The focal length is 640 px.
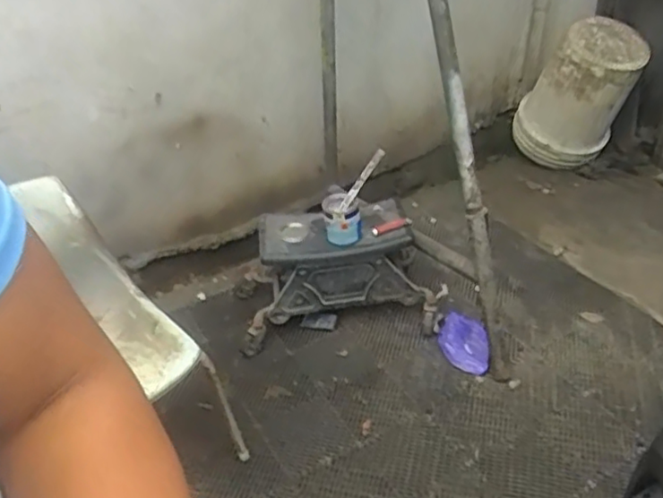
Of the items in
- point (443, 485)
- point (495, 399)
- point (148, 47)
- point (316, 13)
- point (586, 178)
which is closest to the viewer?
point (443, 485)

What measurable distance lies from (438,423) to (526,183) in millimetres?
1330

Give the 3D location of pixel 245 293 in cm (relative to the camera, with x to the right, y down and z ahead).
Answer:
(-29.1, 14.9, 213.9)

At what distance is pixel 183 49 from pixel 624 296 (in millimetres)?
1569

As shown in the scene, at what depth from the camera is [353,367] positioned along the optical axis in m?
1.891

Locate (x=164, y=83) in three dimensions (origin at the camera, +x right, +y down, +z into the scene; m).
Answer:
(-0.512, -0.507, 1.951)

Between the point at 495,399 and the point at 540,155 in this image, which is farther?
the point at 540,155

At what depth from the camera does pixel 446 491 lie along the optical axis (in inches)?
60.04

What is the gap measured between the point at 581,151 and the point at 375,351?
4.293 feet

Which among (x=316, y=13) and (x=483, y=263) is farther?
(x=316, y=13)

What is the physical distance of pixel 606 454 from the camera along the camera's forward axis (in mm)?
1555

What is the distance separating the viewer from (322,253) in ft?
6.033

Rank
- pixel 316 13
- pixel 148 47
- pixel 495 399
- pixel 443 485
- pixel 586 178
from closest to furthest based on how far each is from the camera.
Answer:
pixel 443 485
pixel 495 399
pixel 148 47
pixel 316 13
pixel 586 178

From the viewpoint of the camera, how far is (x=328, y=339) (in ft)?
6.562

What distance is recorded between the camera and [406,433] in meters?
1.691

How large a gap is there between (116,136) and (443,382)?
135.8 cm

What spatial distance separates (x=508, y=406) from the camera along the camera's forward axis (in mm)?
1709

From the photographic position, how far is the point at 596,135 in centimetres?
249.1

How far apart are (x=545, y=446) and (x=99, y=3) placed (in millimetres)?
1691

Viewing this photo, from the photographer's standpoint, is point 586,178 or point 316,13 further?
point 586,178

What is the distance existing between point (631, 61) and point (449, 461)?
5.066 ft

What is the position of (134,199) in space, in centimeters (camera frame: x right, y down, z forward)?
(-71.2, -18.0, 230.2)

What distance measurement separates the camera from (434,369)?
1857mm
